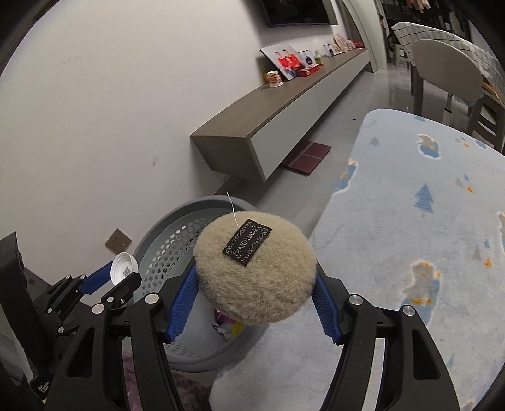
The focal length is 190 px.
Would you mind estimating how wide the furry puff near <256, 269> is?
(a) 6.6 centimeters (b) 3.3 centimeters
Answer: a
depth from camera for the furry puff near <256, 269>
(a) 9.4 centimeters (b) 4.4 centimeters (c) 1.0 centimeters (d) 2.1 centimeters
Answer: a
